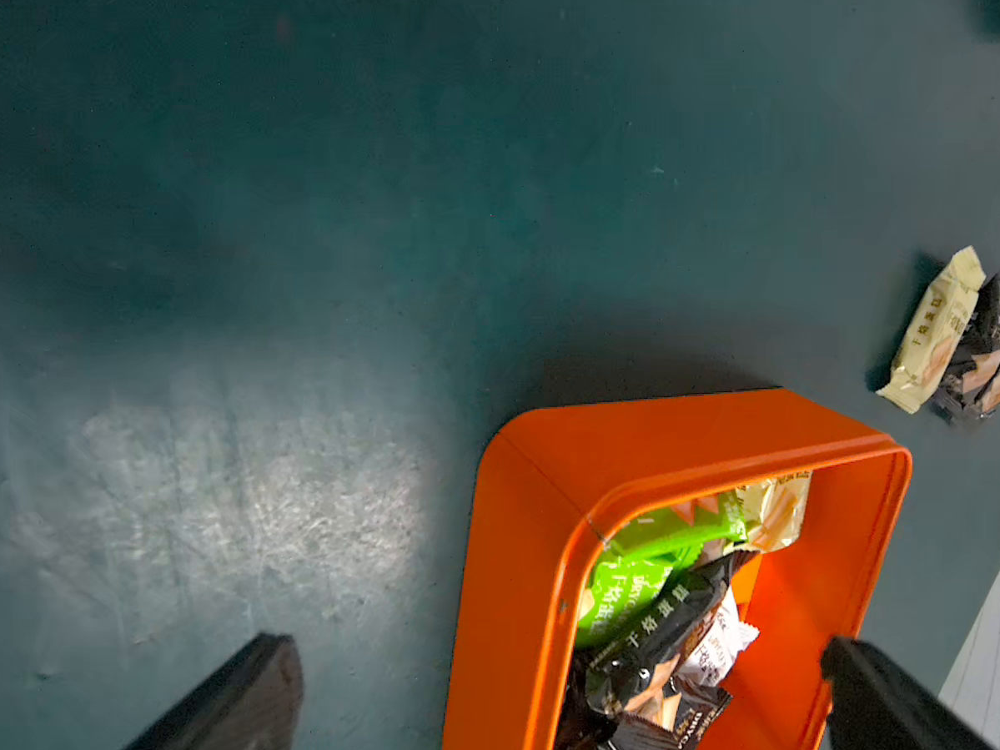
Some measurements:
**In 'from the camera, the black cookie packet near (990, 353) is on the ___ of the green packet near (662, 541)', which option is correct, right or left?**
right

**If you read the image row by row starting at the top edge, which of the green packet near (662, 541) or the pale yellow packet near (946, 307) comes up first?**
the pale yellow packet

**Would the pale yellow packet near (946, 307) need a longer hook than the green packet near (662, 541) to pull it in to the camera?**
yes

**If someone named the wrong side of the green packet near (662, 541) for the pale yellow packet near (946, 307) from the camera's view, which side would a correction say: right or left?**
right

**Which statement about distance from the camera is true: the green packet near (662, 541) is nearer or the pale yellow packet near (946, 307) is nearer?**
the green packet is nearer

